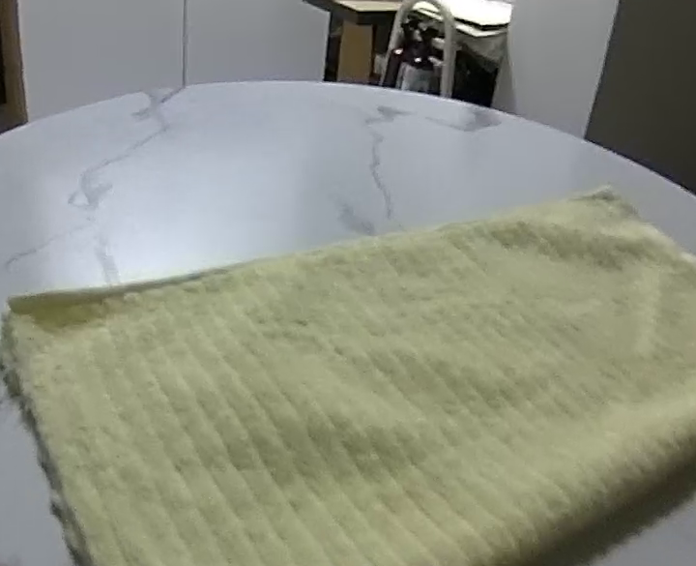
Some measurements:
<question>What depth would a depth sensor at the camera report for point (x=621, y=71)?</question>
<answer>It's about 118.4 cm away.</answer>
<question>How far is the round marble worktop at (x=167, y=183) from where the picture was taken?</question>
<answer>Maybe 35.6 cm.</answer>
<question>Distance from the towel at (x=361, y=434) to point (x=414, y=453)?</question>
<answer>About 1.7 cm.</answer>
<question>Find the depth of the towel at (x=361, y=434).</question>
<answer>Around 21.4 cm.</answer>
<question>What's the 3D distance point (x=286, y=163) to the round marble worktop at (x=167, y=183)?</question>
<answer>It comes to 6.9 cm.</answer>
<question>Of the two, point (x=414, y=453) and point (x=286, y=163), which one is farther back?</question>
<answer>Point (x=286, y=163) is further away.</answer>
